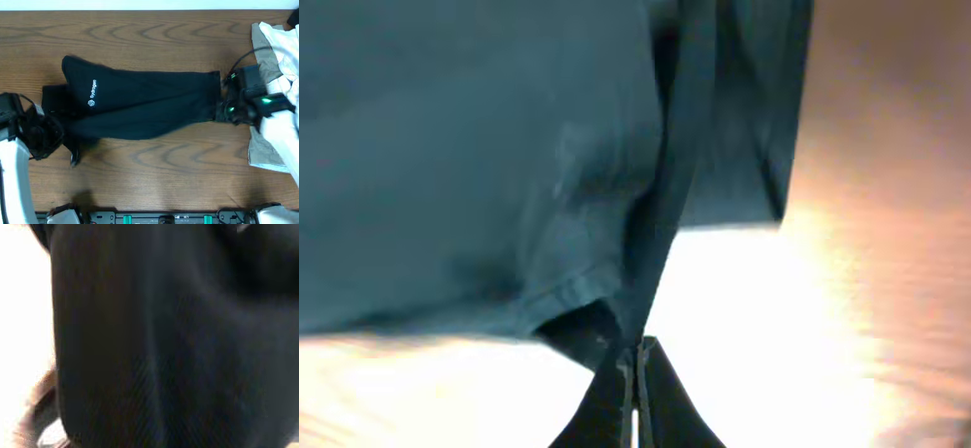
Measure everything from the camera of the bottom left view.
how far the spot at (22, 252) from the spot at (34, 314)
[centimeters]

Around 3.6 centimeters, point to point.

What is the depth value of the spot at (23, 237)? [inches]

It's about 7.3 inches away.

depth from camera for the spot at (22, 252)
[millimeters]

Around 186 millimeters.

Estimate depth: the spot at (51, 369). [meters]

Maybe 0.211 meters.

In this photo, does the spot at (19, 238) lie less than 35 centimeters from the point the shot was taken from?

yes

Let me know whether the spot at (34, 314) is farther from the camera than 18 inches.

no

